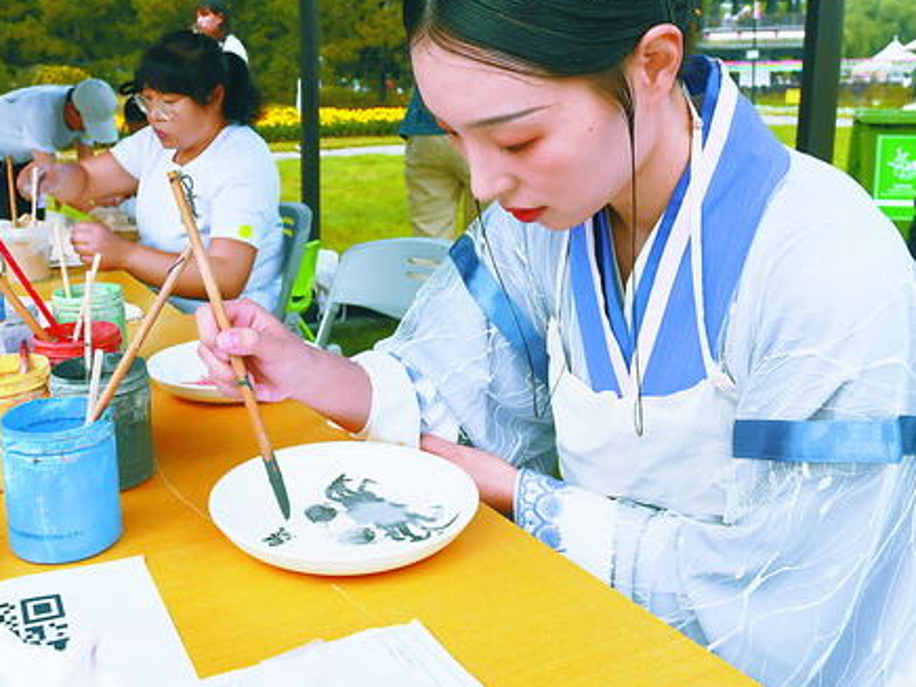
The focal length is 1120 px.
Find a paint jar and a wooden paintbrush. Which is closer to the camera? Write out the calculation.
Paint jar: pixel (59, 482), depth ≈ 72.4 cm
Wooden paintbrush: pixel (232, 358), depth ≈ 81.3 cm
Compare the depths: 72.4 < 81.3
Closer: paint jar
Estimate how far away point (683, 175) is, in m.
0.847
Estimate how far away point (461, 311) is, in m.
1.014
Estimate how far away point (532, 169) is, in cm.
78.9
